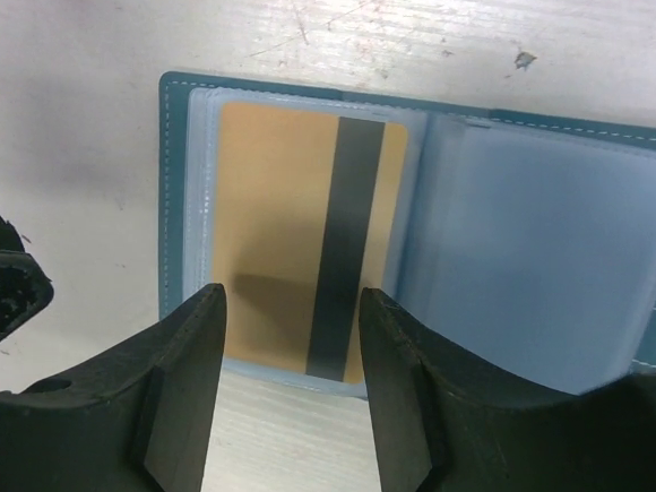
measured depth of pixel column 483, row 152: 0.132 m
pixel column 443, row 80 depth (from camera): 0.140 m
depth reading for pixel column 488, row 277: 0.138 m
